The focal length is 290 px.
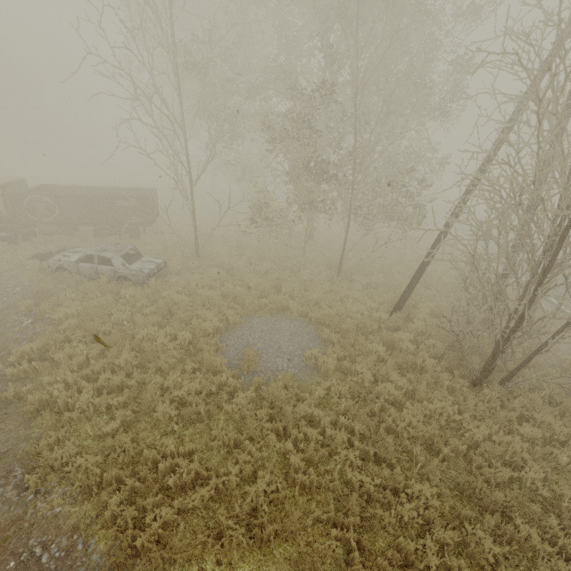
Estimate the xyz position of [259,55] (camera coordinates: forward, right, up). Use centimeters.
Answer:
(1527, -141, 1228)

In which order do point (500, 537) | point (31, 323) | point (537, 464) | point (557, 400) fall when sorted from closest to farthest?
point (500, 537) < point (537, 464) < point (557, 400) < point (31, 323)

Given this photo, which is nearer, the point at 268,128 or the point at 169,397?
the point at 169,397

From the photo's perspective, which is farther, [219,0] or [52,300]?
[219,0]

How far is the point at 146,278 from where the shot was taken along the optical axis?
37.4ft

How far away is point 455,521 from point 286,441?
3147 millimetres

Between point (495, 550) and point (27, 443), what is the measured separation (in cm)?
859

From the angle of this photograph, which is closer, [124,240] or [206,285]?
[206,285]

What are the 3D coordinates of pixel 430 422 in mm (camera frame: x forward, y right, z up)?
(6496, 3299, -3116)

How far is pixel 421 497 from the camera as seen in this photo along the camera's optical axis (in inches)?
202

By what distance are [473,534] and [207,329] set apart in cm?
758

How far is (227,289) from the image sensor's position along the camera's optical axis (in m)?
11.1

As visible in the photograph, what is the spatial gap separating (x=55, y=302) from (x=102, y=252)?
242 centimetres

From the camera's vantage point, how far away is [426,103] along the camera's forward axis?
14469 mm

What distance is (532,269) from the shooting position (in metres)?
6.55

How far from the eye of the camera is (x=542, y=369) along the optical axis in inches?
355

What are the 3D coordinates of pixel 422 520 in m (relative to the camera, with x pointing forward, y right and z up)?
(5.05, 2.42, -4.16)

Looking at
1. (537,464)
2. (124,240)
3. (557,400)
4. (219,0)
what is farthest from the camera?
(219,0)

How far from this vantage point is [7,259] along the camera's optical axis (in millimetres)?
12586

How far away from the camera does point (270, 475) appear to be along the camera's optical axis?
16.5ft

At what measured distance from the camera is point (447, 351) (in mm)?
9000
